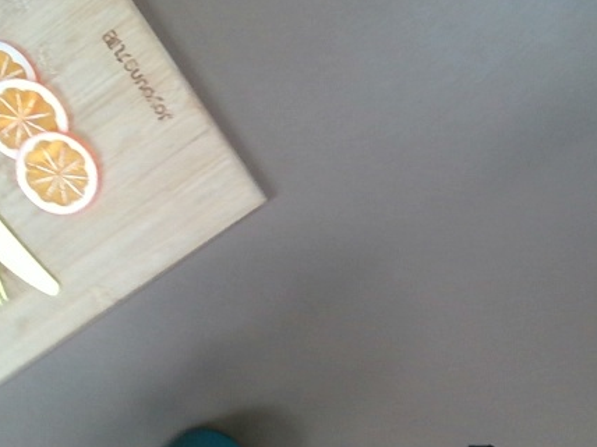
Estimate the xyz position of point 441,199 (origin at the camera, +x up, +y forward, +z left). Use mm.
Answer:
(17, 389, -104)

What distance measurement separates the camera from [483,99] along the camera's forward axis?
376mm

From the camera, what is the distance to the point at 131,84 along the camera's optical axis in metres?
0.387

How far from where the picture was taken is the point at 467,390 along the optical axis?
1.330 ft

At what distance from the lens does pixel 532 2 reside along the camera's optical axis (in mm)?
364

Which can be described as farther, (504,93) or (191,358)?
(191,358)

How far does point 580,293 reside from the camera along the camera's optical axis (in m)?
0.385

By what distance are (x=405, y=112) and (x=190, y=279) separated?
0.663 ft

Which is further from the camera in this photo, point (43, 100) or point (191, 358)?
point (191, 358)

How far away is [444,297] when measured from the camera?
39.8 cm

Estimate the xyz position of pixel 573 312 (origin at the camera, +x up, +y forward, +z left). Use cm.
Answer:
(-6.7, 38.8, -20.8)

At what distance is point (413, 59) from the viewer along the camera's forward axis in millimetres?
378

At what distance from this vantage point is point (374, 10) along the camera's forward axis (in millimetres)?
378

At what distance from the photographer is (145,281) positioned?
408 mm

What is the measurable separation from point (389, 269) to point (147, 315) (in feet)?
0.626

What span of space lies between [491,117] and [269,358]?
0.803 ft

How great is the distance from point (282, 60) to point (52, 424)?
34.3cm

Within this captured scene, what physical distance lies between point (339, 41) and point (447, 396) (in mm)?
278

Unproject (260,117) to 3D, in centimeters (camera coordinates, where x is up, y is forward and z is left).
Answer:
(7.5, 39.6, 2.7)

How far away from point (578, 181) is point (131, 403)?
0.384 m
